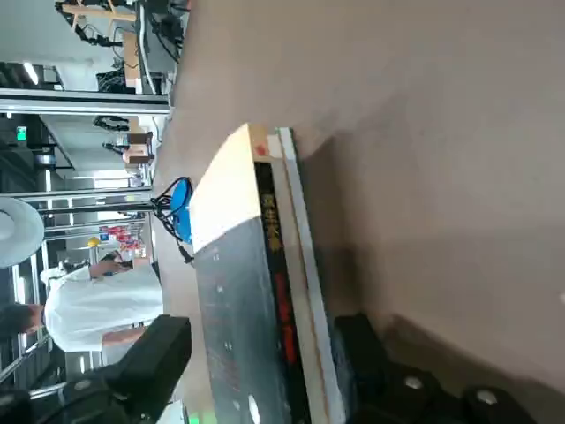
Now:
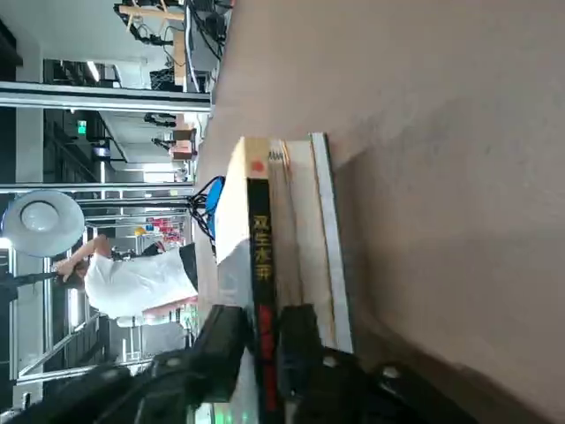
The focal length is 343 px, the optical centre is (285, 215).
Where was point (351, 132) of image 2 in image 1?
[315, 125]
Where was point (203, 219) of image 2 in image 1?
[168, 220]
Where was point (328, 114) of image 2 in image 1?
[293, 111]
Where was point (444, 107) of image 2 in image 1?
[391, 101]
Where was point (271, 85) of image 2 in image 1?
[234, 86]
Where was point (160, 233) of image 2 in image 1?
[116, 242]
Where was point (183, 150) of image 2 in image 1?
[138, 154]
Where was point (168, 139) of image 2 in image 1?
[120, 143]
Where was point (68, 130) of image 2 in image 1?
[5, 137]
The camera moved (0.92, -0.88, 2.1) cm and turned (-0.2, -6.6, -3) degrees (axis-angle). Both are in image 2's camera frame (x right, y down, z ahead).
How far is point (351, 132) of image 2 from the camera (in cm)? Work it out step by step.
Same point in image 1: (315, 125)
Lens distortion: small
Corrected for the turn = (315, 125) rotated by (0.2, 6.6, 3) degrees = (360, 125)
Disparity in x = 360 - 351 = 9 px, too small to triangulate
Estimated depth: about 18.4 cm
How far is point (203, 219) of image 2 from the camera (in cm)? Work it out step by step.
Same point in image 1: (168, 220)
Lens distortion: small
Corrected for the turn = (168, 220) rotated by (0.2, 6.6, 3) degrees = (211, 214)
Disparity in x = 211 - 203 = 8 px, too small to triangulate
Estimated depth: about 71.8 cm
